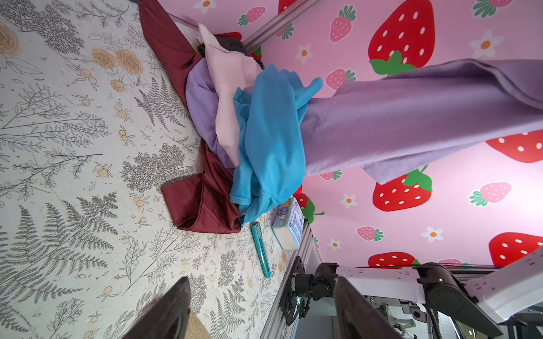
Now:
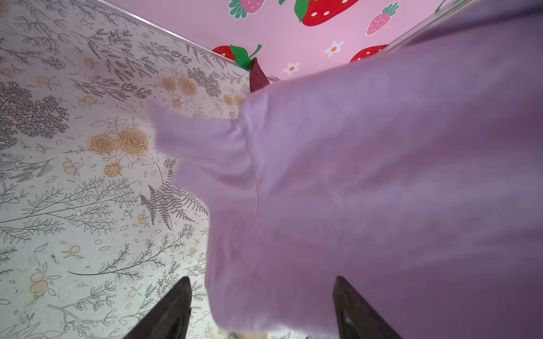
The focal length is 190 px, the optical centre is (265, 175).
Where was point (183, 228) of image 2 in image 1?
[60, 312]
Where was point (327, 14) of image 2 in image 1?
out of view
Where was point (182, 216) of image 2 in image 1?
[51, 295]
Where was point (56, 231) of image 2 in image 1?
out of view
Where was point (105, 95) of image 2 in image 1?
out of view
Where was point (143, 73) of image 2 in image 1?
out of view
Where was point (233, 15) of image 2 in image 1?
out of view
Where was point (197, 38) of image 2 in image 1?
out of view
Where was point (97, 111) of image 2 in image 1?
out of view
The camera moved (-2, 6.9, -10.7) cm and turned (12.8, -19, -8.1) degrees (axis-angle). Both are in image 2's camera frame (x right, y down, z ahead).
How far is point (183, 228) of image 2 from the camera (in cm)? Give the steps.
In image 1: (60, 312)
Lens distortion: small, but non-square pixels can throw off triangulation
Estimated depth ≈ 33.5 cm
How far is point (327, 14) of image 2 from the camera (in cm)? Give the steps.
In image 1: out of view, so can't triangulate
Estimated depth ≈ 50.6 cm
